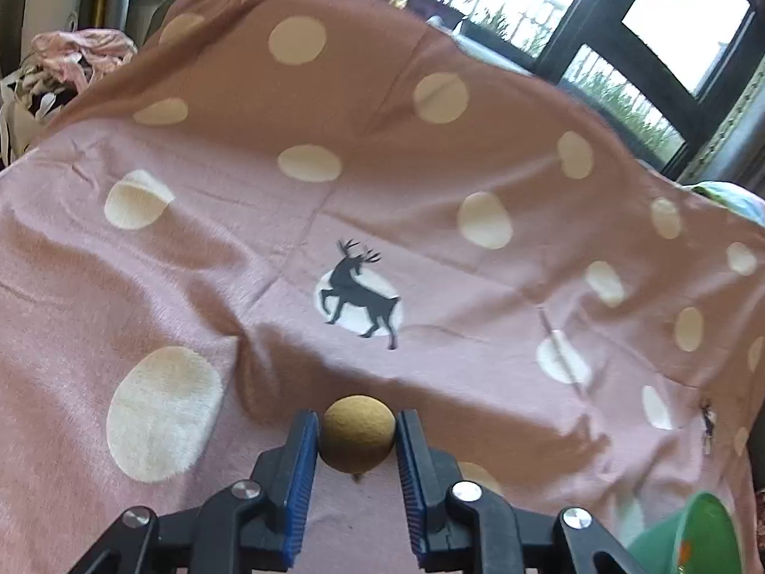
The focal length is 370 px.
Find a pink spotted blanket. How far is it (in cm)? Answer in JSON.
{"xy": [59, 250], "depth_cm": 19.0}
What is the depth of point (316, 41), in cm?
33.9
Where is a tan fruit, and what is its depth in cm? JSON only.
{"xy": [357, 439], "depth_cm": 11.0}
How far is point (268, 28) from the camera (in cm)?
32.6
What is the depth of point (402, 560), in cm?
17.5
